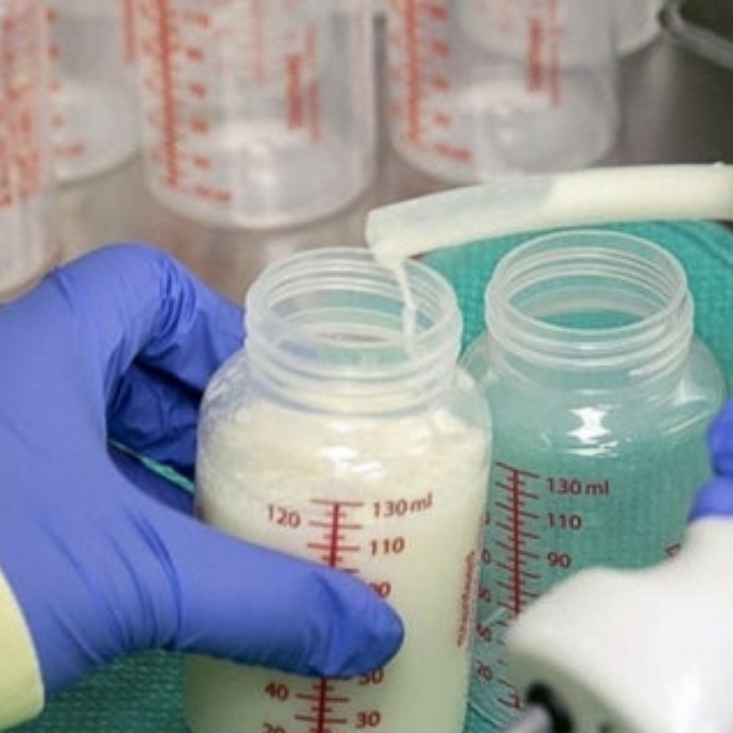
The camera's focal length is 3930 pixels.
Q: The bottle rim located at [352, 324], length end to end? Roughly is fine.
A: 42 mm.
